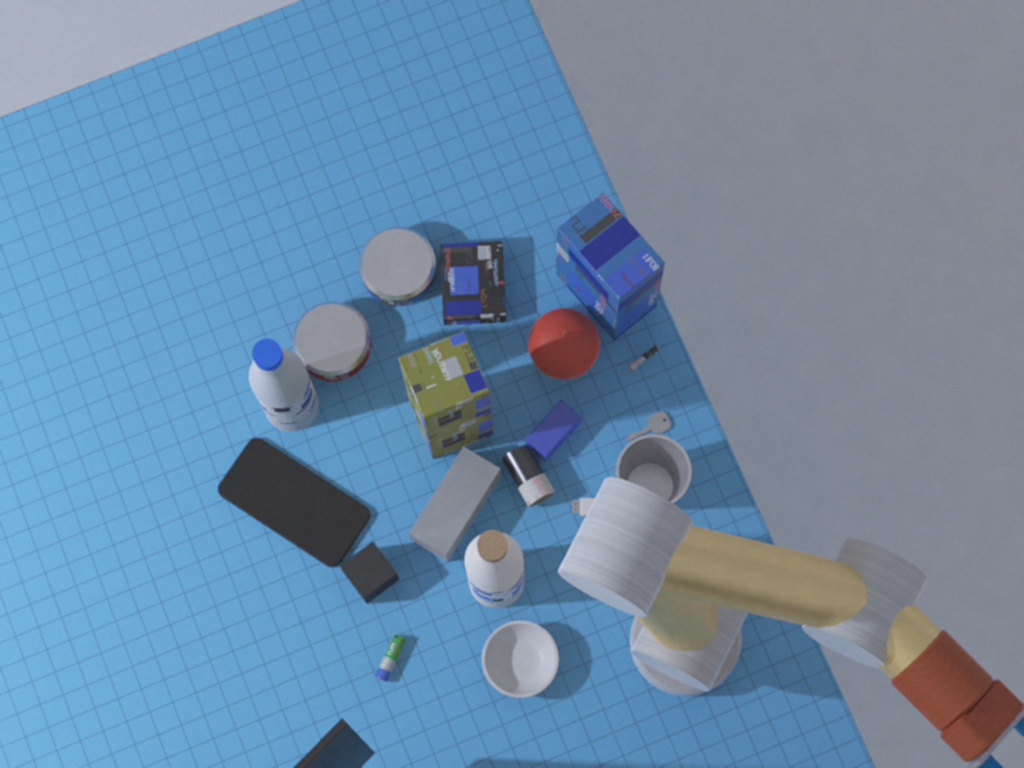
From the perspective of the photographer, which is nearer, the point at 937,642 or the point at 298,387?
the point at 937,642

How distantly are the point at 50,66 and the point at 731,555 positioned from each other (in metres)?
1.70

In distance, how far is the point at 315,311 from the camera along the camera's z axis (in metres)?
2.43

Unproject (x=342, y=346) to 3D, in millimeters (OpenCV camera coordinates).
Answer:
(-186, -41, 2422)

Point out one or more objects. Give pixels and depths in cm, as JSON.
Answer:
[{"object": "box", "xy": [448, 394], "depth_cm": 223.2}, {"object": "block", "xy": [369, 572], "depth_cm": 235.2}]

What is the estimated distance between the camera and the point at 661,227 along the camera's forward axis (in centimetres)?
326.3

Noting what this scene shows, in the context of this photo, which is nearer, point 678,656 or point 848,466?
point 678,656

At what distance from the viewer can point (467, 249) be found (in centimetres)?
245.6

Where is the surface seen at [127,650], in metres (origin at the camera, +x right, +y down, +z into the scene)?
(-0.415, 0.287, 2.380)

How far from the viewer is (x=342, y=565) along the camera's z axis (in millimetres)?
2354

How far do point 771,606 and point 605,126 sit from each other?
4.474 feet

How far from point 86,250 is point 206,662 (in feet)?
1.60

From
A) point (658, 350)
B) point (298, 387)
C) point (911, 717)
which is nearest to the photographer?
point (298, 387)

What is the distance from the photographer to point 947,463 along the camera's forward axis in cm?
317.3

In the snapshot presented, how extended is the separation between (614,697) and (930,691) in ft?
1.25

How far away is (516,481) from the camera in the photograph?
2395mm

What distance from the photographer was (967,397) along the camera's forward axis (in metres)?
3.20

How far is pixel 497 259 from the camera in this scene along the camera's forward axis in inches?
96.55
